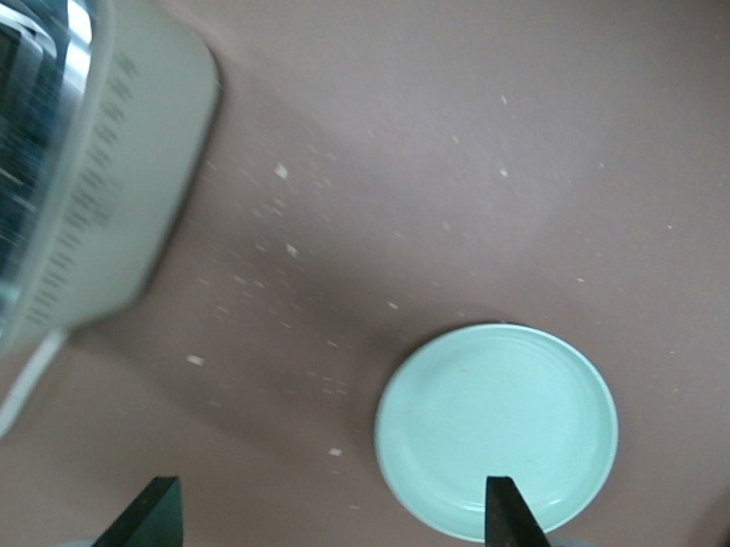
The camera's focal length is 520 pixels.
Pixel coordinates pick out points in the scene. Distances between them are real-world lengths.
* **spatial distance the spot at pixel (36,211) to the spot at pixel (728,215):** 482mm
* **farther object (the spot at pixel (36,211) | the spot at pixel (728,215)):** the spot at pixel (728,215)
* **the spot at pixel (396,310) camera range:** 441mm
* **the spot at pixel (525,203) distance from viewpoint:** 420mm
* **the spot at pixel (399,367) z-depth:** 449mm
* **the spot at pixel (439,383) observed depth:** 442mm
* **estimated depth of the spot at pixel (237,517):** 484mm
